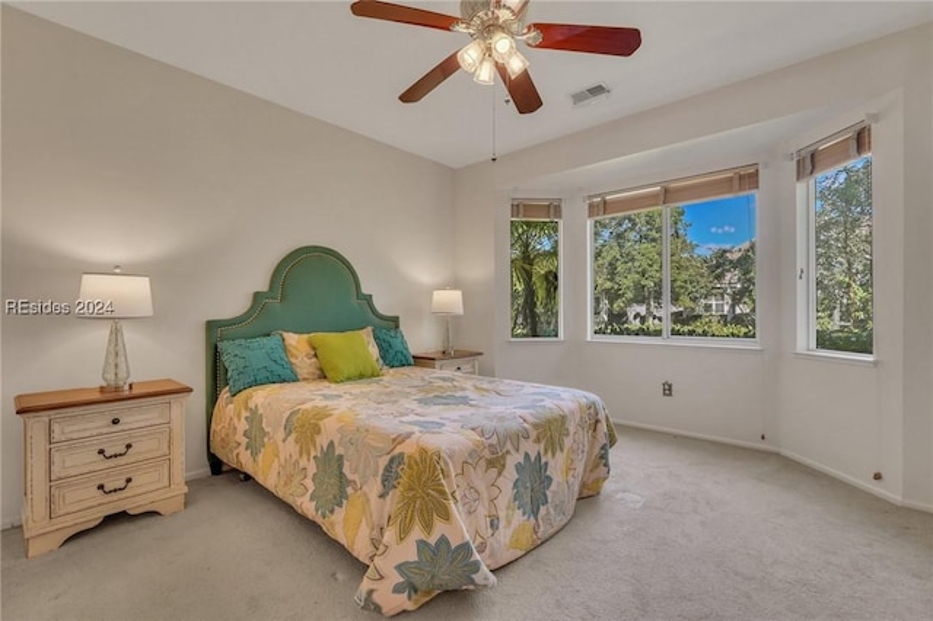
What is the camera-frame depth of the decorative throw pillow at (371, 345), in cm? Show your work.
Opposite edges: (365, 327), (385, 368)
True span across the line of sight: about 37.8 cm
Span in the image = sqrt((385 - 365)^2 + (368 - 327)^2) = 46 px
Focal length: about 430 px
Depth = focal length * true span / span in the image = 430 * 37.8 / 46 = 353.3 cm
